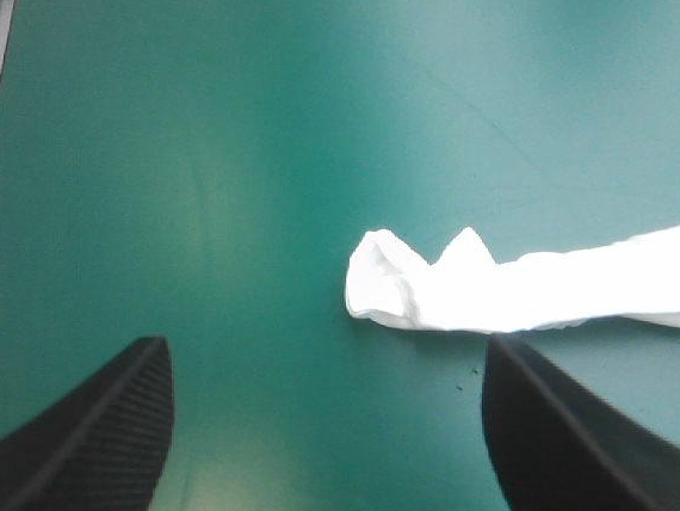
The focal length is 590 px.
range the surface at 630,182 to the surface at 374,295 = 17.5 cm
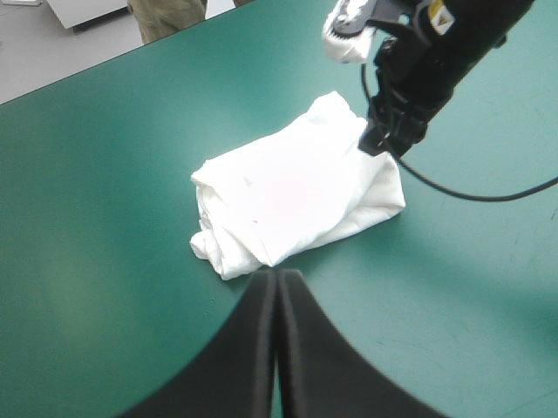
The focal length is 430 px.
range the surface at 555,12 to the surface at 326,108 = 38.3 cm
